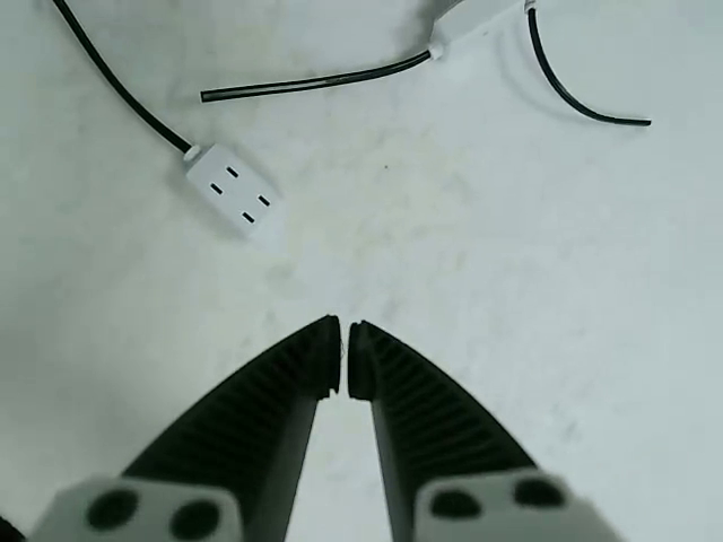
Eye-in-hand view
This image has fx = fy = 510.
Prompt: Does the camera see the spot at pixel x=514, y=396 at a greater distance than the spot at pixel x=175, y=246?
Response: Yes.

Prompt: For this image, determine the depth of the spot at pixel x=383, y=22. Reply in plain English.
Response: I'd say 29.7 centimeters.

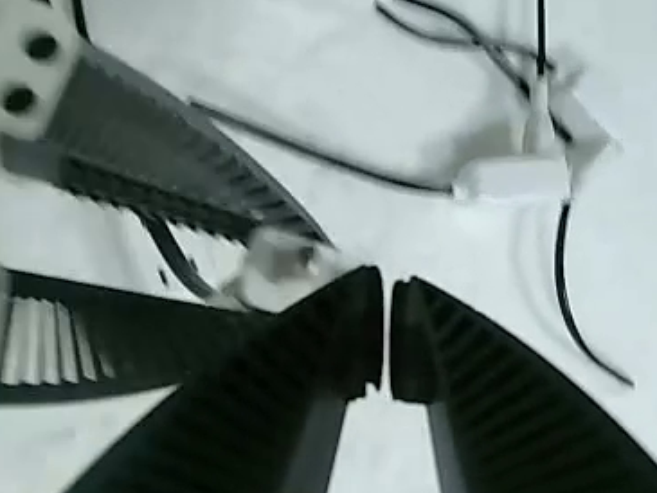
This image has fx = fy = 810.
Prompt: Does the camera see the spot at pixel x=135, y=56 at a greater distance than the spot at pixel x=400, y=349?
Response: Yes.

Prompt: For this image, determine the depth of the spot at pixel x=350, y=137. Reply in plain English.
Response: I'd say 36.6 centimeters.

